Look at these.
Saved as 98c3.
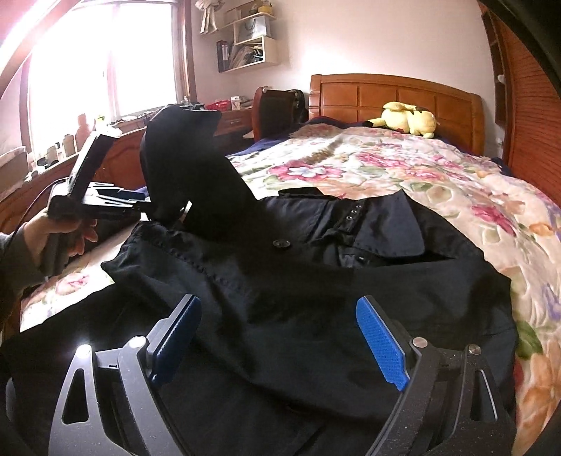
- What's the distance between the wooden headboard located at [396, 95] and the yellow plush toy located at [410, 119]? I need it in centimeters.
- 33.6 centimeters
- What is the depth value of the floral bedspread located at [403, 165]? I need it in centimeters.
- 50.2 centimeters
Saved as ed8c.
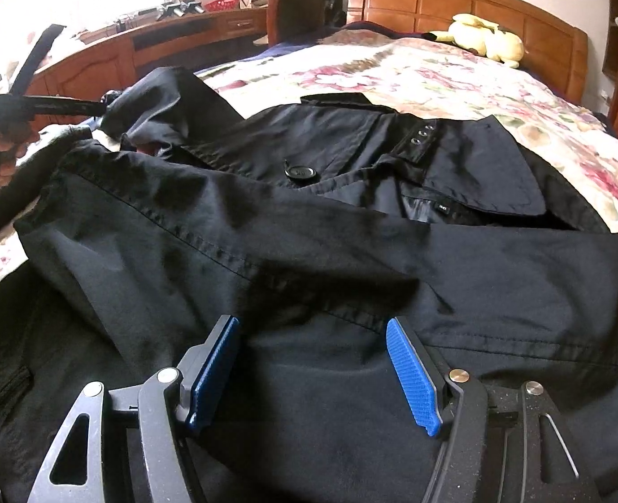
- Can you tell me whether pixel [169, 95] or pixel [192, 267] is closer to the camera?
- pixel [192, 267]
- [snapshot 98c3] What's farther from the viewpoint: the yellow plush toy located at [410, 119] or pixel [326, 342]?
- the yellow plush toy located at [410, 119]
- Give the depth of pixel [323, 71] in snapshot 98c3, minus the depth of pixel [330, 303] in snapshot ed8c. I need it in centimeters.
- 123.9 centimeters
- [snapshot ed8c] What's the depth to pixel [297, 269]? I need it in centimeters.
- 13.2 centimeters
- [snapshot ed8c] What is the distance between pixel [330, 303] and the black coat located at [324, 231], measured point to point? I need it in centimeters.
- 4.1 centimeters
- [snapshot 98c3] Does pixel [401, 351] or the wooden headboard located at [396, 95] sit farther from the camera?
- the wooden headboard located at [396, 95]
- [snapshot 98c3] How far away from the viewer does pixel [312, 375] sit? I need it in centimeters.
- 12.9 centimeters
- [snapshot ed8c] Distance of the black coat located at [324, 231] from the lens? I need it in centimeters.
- 15.1 centimeters
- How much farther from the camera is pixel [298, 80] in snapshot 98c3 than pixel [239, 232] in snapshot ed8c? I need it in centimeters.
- 137.1 centimeters
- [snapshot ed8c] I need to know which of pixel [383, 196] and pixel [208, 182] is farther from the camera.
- pixel [383, 196]
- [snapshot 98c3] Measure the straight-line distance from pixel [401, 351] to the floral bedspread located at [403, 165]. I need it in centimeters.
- 58.3 centimeters
